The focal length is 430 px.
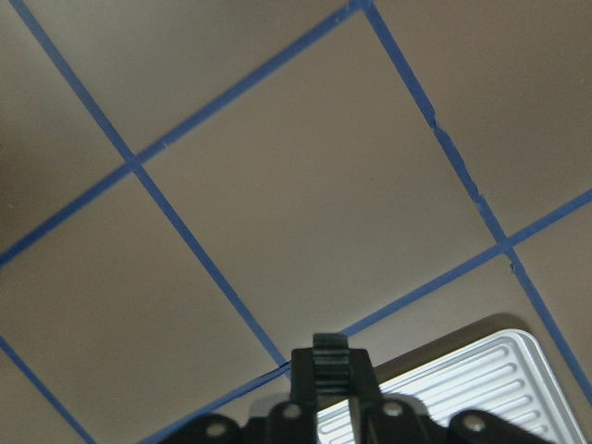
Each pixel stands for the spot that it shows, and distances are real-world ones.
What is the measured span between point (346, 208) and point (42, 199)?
286 mm

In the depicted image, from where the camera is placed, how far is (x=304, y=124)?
0.37 m

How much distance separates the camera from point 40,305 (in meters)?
0.43

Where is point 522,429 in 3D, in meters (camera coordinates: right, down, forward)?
(0.055, 0.052, 0.105)

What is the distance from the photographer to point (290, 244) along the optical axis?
1.300ft

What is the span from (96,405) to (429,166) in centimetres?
42.2

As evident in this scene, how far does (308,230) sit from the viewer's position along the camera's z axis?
0.39 m

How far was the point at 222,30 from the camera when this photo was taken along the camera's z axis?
35.3 centimetres

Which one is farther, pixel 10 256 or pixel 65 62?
pixel 10 256

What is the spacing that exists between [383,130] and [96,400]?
1.330 feet

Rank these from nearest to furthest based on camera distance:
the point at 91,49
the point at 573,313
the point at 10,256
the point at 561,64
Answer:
the point at 561,64 < the point at 91,49 < the point at 573,313 < the point at 10,256

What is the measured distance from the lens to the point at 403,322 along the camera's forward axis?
407 millimetres

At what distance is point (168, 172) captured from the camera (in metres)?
0.39

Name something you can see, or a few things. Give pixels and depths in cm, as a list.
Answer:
- small black toothed bearing gear [333, 358]: 14.9 cm
- ribbed metal tray [480, 379]: 41.4 cm

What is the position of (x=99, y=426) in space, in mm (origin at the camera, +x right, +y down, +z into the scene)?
(-221, 227, 465)

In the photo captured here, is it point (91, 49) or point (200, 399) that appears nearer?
point (91, 49)

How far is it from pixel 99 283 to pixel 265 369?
0.610ft

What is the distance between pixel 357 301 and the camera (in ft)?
1.33
